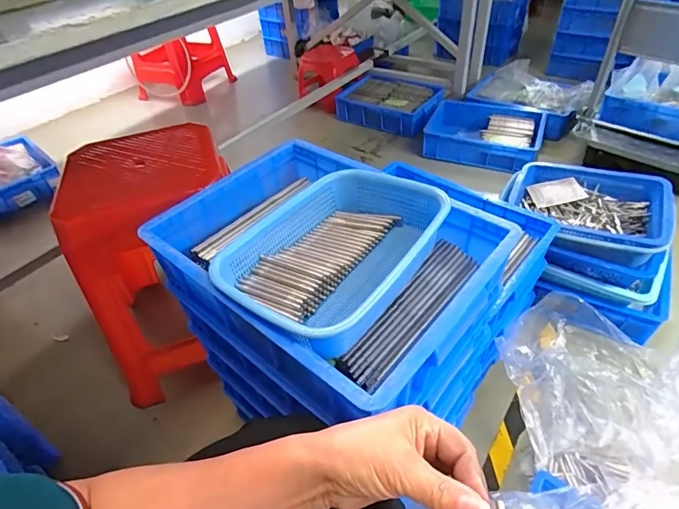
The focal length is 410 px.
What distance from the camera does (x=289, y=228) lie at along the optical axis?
1.904 ft

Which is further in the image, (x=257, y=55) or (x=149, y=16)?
(x=257, y=55)

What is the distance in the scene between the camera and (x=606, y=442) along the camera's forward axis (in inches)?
29.65

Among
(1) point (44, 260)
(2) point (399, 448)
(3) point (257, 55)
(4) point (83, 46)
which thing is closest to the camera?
(2) point (399, 448)

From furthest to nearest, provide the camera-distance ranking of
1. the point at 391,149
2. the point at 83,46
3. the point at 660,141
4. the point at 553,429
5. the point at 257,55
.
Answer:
the point at 257,55, the point at 391,149, the point at 660,141, the point at 553,429, the point at 83,46

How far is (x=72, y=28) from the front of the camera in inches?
17.90

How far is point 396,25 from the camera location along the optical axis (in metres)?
2.477

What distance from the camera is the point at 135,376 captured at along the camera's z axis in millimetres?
881

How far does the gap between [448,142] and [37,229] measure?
152.0 cm

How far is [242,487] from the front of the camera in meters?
0.292

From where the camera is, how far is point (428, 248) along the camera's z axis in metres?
0.567

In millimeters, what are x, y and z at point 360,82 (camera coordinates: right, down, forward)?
(101, -817, 1953)

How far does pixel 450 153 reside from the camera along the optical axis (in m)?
1.559

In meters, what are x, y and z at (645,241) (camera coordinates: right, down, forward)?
(0.611, -0.026, 0.820)

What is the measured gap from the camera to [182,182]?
73.0 cm

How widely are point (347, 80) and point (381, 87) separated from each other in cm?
18.0

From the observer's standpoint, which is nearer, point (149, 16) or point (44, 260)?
point (149, 16)

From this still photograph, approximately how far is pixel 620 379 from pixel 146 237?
0.936 m

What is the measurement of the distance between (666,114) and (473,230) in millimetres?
1174

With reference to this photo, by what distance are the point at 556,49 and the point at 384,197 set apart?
1936 mm

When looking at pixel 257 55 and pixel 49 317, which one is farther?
pixel 257 55

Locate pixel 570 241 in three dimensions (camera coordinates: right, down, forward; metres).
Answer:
(0.487, -0.028, 0.866)

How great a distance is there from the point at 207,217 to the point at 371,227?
0.246 metres
